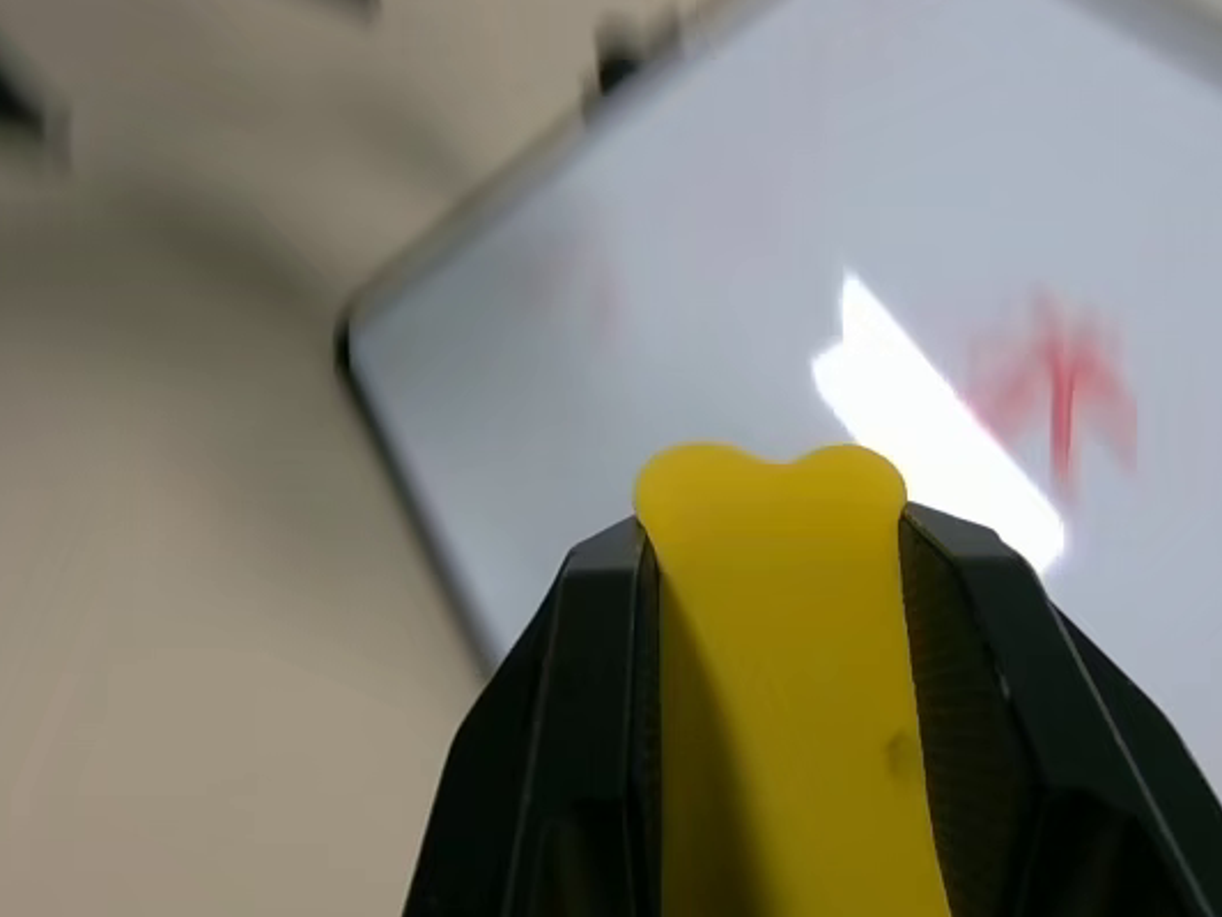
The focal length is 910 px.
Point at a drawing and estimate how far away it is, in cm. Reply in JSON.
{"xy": [1050, 373], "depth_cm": 17.4}
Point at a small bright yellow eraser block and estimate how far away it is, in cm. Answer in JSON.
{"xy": [800, 872], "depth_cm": 8.5}
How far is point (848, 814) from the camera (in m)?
0.086
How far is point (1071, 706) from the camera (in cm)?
6.6
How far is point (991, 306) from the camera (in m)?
0.182
